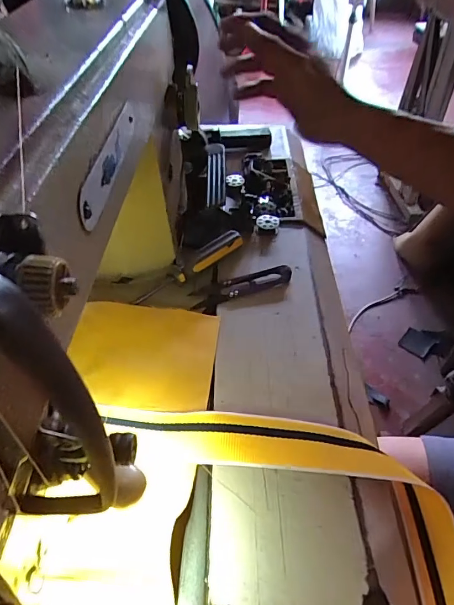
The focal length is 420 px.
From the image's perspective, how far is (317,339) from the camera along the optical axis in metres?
0.361

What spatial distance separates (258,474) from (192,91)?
1.082ft

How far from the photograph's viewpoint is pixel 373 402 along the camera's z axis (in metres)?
1.149

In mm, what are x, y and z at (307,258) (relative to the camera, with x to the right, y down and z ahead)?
(85, -46, 440)

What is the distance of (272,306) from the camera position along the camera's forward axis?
386 millimetres

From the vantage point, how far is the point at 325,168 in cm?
206.3

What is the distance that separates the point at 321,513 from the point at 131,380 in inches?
6.59

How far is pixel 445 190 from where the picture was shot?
0.430 metres

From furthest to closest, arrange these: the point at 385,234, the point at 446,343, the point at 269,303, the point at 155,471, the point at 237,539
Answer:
the point at 385,234 → the point at 446,343 → the point at 269,303 → the point at 155,471 → the point at 237,539

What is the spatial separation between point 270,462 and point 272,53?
39.8 centimetres

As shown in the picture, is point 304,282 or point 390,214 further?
point 390,214

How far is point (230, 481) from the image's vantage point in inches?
10.62

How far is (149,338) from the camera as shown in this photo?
0.351 metres

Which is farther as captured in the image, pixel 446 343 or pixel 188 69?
pixel 446 343

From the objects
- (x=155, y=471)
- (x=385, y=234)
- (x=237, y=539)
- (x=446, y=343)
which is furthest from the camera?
(x=385, y=234)

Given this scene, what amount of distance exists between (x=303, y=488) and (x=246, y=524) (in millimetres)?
43

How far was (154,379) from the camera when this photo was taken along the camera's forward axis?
33.0 cm

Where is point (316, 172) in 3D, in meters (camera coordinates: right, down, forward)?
(0.440, -0.642, 2.069)

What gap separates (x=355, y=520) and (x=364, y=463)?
0.120ft

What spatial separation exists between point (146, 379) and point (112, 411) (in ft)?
0.120

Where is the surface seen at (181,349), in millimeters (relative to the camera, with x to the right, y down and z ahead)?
(-37, 39, 346)

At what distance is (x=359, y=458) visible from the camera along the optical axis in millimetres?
283

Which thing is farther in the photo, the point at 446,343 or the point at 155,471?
the point at 446,343
